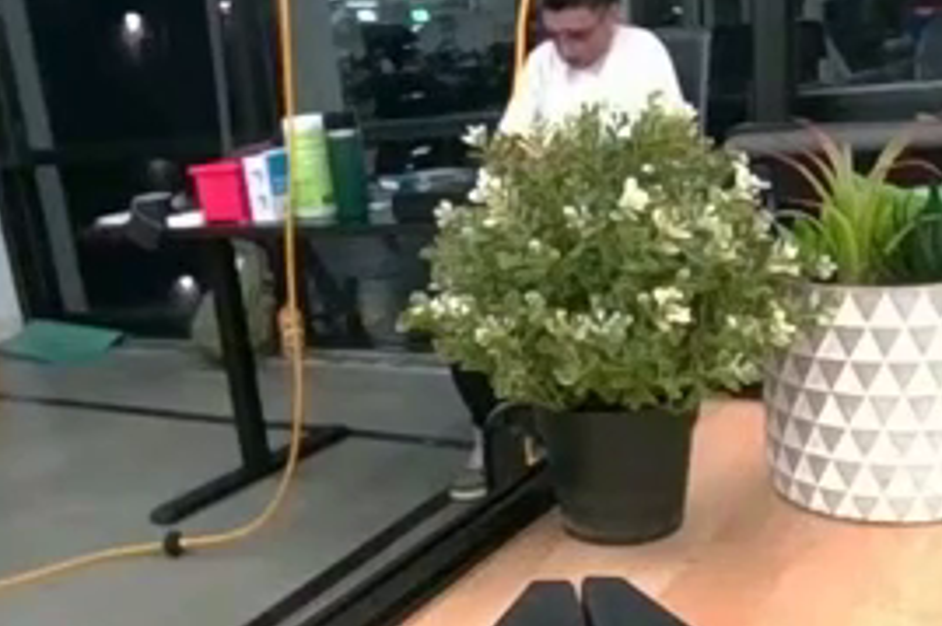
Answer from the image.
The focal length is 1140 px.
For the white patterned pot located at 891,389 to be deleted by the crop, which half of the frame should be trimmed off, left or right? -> Right.
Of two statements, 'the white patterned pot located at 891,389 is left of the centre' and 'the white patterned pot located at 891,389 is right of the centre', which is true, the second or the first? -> The second.
